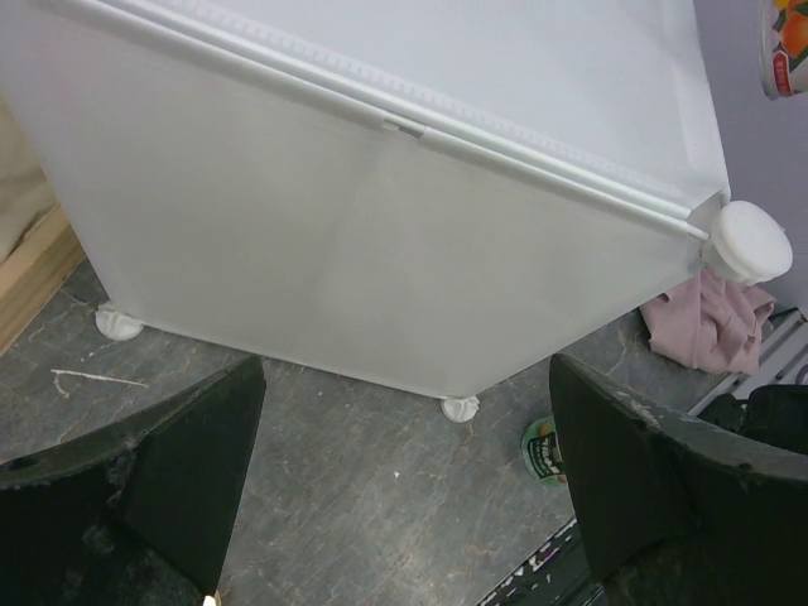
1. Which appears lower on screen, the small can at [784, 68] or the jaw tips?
the jaw tips
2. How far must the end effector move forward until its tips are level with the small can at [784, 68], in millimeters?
144 millimeters
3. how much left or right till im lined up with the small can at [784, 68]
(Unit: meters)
right: 0.175 meters
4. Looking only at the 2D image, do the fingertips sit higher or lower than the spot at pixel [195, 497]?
higher
